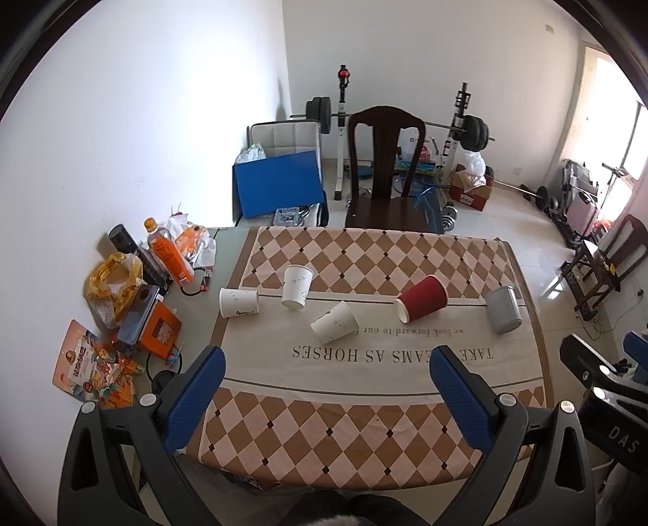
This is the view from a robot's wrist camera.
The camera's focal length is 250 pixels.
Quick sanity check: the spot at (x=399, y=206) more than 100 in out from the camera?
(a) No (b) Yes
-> a
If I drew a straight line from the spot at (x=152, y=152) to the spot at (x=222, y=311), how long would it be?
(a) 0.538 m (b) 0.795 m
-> a
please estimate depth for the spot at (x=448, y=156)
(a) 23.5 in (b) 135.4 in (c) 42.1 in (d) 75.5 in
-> d
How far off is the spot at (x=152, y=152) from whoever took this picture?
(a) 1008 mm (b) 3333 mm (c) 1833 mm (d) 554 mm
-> d
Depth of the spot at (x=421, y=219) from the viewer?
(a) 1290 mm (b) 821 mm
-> a
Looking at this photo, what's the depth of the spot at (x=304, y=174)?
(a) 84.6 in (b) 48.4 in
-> b
